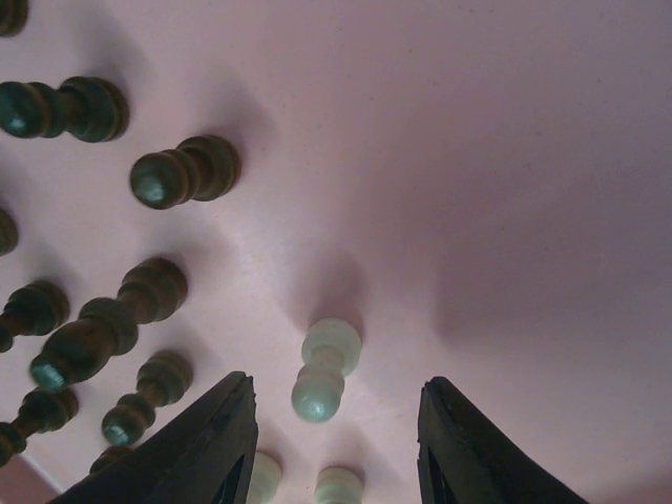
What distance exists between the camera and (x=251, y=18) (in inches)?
3.58

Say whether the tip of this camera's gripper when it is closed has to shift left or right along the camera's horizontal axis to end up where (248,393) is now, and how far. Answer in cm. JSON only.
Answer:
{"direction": "left", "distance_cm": 2.0}

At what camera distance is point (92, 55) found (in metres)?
0.100

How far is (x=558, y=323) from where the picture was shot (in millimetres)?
102

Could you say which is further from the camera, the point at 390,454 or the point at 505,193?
the point at 390,454

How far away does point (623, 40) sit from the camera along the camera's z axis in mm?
80

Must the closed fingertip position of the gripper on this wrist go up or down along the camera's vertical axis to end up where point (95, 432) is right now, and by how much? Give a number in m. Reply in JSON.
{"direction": "down", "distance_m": 0.030}

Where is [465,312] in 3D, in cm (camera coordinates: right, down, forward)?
(3.3, 1.6, 10.5)

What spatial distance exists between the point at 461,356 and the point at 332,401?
3.9 centimetres

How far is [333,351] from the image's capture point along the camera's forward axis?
10.3cm

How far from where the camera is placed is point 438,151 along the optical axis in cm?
9.3

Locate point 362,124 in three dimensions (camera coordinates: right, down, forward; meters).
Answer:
(0.006, -0.029, 0.094)

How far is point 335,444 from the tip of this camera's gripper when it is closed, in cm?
4.0

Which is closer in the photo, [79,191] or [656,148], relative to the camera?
[656,148]

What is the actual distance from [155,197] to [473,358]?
0.086 m

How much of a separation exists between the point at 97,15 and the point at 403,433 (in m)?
0.136

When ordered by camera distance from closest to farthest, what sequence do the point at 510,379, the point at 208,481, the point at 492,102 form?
the point at 208,481, the point at 492,102, the point at 510,379

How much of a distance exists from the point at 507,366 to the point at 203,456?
0.262 ft

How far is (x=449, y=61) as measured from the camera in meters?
0.087

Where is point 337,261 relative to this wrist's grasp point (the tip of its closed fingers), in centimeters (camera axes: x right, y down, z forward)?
(-0.1, -3.1, 1.1)

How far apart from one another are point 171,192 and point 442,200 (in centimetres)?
6.0

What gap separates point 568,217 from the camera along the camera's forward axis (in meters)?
0.093

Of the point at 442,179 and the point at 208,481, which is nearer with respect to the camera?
the point at 208,481

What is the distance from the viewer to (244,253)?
0.111 metres

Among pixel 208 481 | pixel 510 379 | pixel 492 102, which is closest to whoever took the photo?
pixel 208 481

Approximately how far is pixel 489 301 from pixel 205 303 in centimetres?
7.8

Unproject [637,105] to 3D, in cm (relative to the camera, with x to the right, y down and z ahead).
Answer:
(6.2, -3.0, 8.4)
